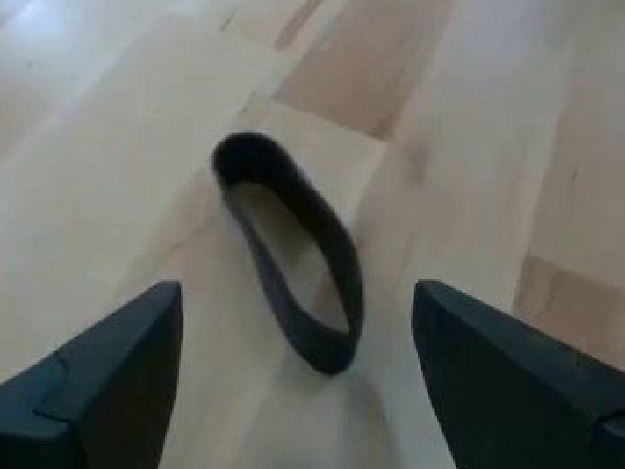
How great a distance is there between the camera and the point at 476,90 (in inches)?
7.29

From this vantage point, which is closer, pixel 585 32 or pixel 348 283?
pixel 348 283

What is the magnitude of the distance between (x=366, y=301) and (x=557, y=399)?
7.3 centimetres

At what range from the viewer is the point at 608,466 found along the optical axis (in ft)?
0.20

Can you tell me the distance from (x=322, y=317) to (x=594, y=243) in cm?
7.6

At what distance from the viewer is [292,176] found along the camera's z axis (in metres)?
0.15

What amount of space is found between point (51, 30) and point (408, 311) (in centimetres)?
14.6

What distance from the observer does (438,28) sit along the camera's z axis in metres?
0.20

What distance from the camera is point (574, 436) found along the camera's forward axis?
6.6cm

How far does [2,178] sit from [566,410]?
141mm

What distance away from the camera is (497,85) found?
0.616 feet

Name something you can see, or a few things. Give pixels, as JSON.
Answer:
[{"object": "black band", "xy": [287, 248]}]

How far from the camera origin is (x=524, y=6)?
0.21 meters

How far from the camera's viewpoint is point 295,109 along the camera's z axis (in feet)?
0.56

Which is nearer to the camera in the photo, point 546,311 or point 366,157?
point 546,311

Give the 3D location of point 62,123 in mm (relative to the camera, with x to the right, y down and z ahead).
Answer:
(-73, -32, 159)

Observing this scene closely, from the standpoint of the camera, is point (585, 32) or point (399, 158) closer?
point (399, 158)

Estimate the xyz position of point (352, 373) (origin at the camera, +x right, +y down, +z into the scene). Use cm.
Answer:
(0.8, 3.1, 13.0)
